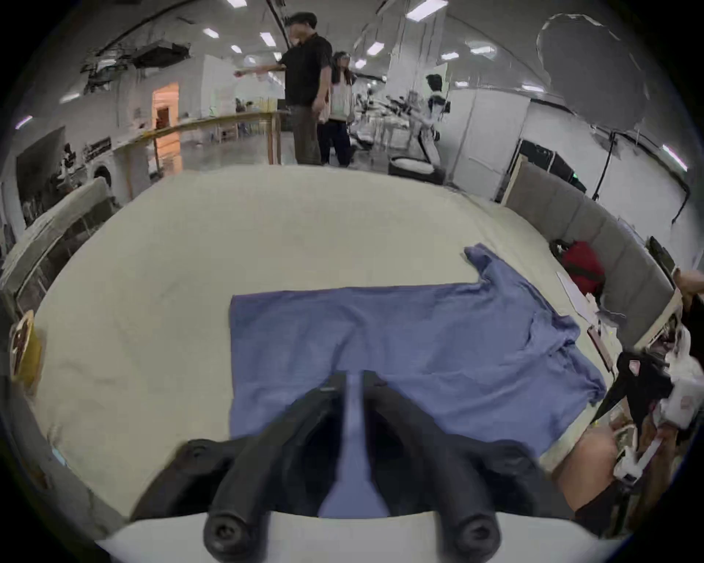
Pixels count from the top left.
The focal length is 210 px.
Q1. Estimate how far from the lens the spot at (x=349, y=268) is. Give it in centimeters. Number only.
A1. 35.6

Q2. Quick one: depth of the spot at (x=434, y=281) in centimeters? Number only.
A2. 36.5

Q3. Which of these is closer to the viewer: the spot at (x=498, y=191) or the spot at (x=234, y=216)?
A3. spot at (x=234, y=216)

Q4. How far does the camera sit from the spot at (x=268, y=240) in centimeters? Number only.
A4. 38.4

